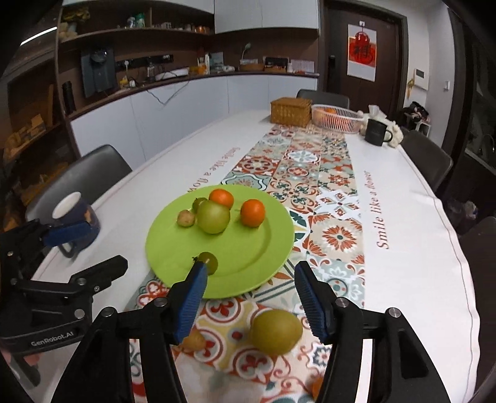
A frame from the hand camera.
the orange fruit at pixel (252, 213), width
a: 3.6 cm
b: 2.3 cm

a

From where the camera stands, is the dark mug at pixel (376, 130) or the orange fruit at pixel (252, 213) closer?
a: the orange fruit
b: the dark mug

a

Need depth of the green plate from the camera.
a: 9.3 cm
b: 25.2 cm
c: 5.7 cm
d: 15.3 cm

b

